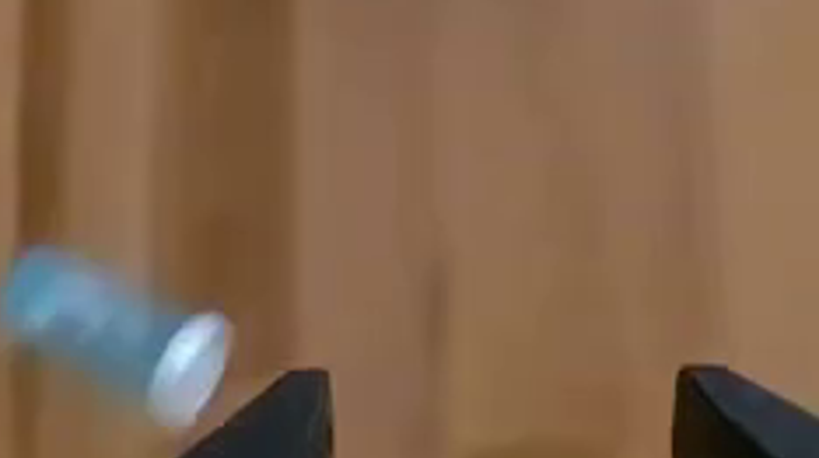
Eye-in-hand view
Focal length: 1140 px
In the real world, how wide is the light blue bottle at (148, 344)? Answer in metres. Leave out the unit.
Answer: 0.027
How far away does the light blue bottle at (148, 344) sit from the point where this was shot? Answer in metres. Leave out the unit.
Answer: 0.318
